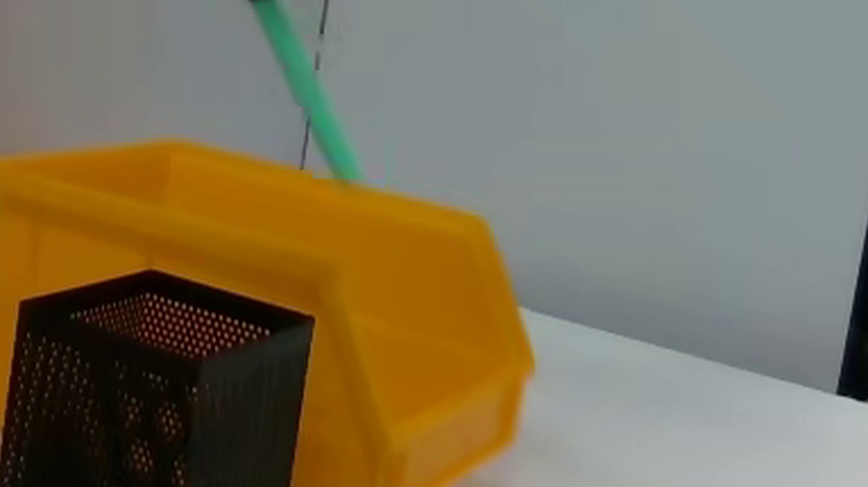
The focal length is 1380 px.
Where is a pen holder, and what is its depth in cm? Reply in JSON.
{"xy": [155, 392], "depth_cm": 42.1}
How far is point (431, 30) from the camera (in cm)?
100.2
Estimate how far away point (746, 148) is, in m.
0.944
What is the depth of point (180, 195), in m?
0.698
